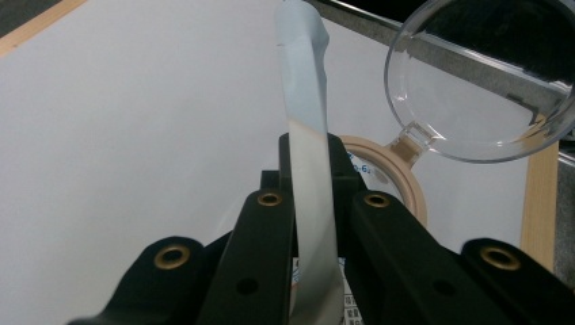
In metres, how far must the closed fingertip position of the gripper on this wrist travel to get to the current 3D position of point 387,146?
0.088

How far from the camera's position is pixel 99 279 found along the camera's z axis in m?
0.205

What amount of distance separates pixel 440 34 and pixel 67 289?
0.899 feet

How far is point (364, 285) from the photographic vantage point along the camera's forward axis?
72 millimetres

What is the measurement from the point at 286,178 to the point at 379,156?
0.095 meters

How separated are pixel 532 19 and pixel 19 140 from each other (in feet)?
1.145

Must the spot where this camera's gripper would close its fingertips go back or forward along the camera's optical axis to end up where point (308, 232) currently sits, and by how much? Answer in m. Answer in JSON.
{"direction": "back", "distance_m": 0.028}

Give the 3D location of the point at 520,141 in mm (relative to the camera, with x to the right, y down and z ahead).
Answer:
(104, -10, 131)

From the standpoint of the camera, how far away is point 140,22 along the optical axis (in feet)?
1.067

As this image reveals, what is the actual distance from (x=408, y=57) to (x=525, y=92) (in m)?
0.052

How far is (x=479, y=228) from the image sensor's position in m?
0.259

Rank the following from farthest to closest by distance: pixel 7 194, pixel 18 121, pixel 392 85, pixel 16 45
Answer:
pixel 16 45
pixel 18 121
pixel 7 194
pixel 392 85

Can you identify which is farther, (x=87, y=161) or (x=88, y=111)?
(x=88, y=111)

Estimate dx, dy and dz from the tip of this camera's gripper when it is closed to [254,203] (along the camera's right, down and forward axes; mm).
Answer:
(-13, 16, -30)

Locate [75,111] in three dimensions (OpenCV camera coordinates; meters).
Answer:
(-0.192, -0.046, 0.264)

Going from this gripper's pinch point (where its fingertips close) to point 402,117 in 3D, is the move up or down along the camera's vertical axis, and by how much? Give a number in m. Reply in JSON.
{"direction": "up", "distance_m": 0.020}

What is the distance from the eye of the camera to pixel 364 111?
305 mm

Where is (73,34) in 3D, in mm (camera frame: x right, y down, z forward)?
(-224, -135, 306)

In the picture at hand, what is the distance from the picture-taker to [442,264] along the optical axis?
57 millimetres

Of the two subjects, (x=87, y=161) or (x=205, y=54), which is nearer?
(x=87, y=161)

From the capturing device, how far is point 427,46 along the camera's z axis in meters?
0.140

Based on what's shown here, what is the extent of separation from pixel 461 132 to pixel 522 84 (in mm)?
31

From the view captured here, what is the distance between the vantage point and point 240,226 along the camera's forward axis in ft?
0.224

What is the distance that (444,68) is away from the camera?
14.3cm

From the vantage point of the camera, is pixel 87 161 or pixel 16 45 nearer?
pixel 87 161

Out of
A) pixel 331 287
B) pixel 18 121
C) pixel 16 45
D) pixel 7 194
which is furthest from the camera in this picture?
pixel 16 45

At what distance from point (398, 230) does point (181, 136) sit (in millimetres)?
236
